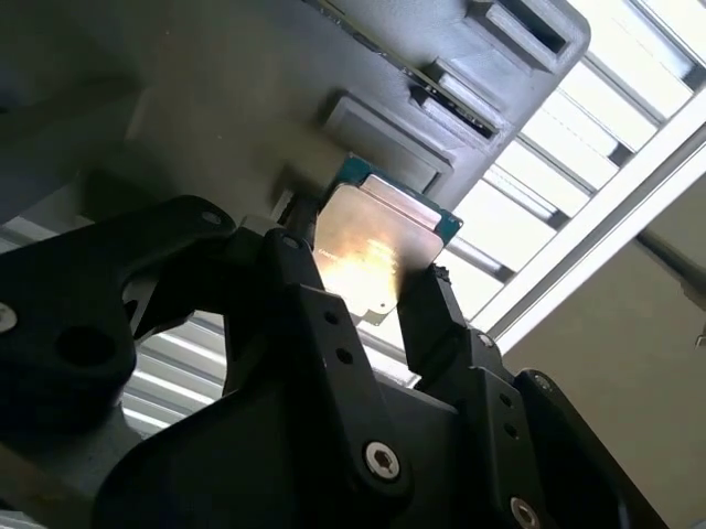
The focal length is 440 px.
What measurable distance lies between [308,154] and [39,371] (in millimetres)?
154

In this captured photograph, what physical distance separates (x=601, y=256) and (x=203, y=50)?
0.718 ft

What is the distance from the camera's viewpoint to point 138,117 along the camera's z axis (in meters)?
0.18

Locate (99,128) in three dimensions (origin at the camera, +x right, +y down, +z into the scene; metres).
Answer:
(-0.092, -0.049, 0.157)

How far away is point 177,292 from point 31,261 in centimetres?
3.2

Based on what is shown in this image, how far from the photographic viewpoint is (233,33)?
0.17 metres

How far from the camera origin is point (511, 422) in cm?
8.5

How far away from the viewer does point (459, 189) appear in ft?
0.67

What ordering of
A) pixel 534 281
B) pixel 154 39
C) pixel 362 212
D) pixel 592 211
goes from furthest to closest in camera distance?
1. pixel 534 281
2. pixel 592 211
3. pixel 154 39
4. pixel 362 212

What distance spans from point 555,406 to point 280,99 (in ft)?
0.50

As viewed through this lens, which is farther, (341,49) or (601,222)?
(601,222)

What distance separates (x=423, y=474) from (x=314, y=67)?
158 mm

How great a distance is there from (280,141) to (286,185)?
2.1cm

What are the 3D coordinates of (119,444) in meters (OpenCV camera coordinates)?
(-0.033, 0.026, 0.062)

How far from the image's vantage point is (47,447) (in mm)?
57

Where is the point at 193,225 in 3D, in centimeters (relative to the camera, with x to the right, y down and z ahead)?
(-3.6, -0.9, 9.9)

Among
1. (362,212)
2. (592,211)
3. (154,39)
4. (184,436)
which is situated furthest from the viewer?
(592,211)

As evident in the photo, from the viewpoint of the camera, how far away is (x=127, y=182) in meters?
0.20

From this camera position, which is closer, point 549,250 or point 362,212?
point 362,212

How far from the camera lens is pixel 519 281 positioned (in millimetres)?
243

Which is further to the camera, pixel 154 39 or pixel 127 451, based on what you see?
pixel 154 39

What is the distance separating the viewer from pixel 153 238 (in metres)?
0.09

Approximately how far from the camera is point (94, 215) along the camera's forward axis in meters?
0.21
